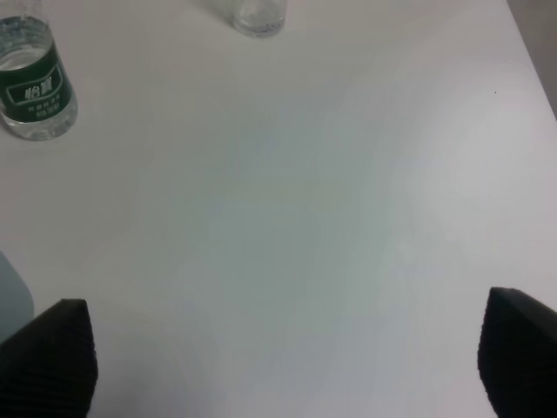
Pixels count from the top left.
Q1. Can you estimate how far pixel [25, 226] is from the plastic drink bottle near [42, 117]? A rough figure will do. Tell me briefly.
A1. About 7 centimetres apart.

